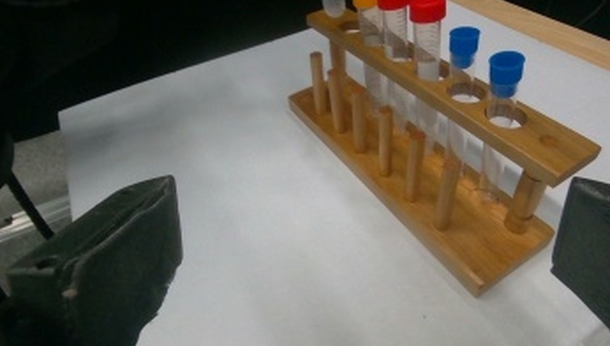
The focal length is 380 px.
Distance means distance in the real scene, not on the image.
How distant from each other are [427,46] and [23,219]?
1407 mm

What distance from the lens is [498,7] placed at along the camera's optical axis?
529 mm

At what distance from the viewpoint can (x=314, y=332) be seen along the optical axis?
0.22 meters

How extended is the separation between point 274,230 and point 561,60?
34.9 centimetres

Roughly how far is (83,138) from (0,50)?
0.11 meters

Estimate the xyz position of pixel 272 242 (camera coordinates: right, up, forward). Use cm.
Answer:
(-2.2, -4.9, 27.2)

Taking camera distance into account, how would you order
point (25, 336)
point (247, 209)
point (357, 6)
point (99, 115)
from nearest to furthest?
point (25, 336), point (357, 6), point (247, 209), point (99, 115)

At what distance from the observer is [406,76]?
0.811 feet

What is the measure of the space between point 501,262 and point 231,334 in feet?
0.54

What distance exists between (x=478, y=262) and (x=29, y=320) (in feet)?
0.73

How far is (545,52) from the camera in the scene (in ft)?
1.31

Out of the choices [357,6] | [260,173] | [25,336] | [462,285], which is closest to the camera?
[25,336]

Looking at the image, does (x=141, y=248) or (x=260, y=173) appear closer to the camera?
(x=141, y=248)

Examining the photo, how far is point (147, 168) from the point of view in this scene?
34.5 cm

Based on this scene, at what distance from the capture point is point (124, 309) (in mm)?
68

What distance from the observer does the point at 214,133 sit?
1.209ft

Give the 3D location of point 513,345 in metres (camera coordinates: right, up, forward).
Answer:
(0.114, -0.094, 0.203)

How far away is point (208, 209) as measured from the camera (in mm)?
301

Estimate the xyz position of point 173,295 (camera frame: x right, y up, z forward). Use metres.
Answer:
(-0.084, -0.079, 0.253)

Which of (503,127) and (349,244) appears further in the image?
(349,244)

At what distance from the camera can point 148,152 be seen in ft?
1.18

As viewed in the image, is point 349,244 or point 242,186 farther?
point 242,186

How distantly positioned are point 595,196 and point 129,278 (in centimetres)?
8.8
